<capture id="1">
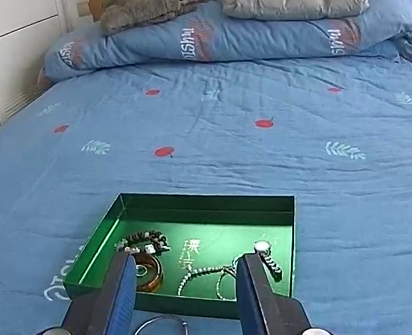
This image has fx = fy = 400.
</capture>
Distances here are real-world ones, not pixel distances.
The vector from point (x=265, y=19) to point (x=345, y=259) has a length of 107 cm.
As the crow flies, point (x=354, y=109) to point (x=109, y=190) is 65 cm.
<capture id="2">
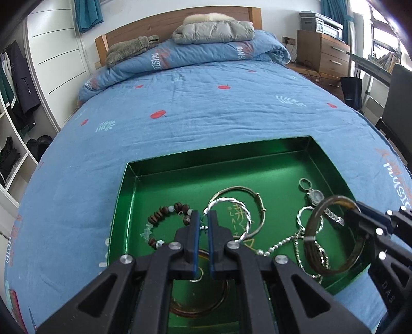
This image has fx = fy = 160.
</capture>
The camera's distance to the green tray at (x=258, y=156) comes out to 23 cm.
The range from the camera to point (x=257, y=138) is 28 cm.
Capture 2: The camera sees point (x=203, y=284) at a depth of 13 cm.
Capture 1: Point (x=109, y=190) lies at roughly 75 cm from the camera.
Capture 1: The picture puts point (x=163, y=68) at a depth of 147 cm.
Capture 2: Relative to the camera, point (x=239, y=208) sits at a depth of 19 cm.
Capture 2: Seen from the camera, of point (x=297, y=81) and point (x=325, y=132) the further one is point (x=297, y=81).
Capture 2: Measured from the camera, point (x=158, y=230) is 18 cm away.
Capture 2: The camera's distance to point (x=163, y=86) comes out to 57 cm.
